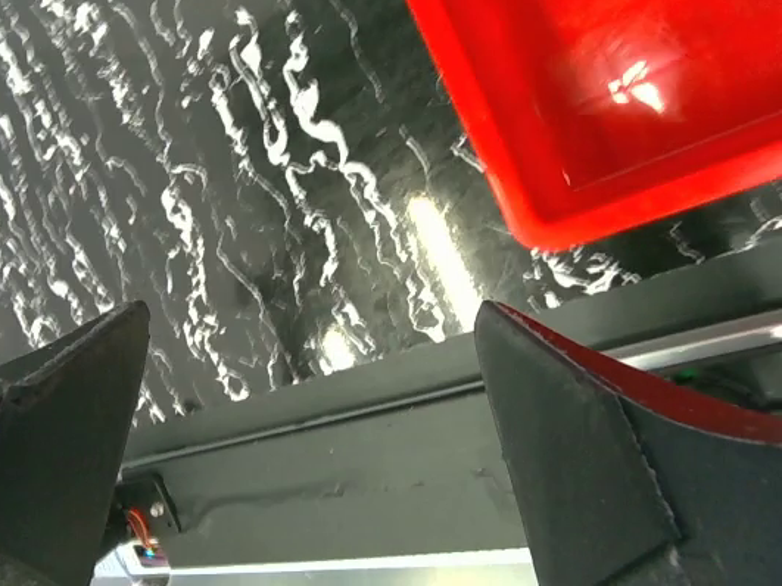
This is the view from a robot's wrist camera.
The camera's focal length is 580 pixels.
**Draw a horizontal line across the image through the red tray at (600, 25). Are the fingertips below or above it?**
Below

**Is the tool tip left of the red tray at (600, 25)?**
Yes

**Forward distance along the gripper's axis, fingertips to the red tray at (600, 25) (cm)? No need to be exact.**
21 cm

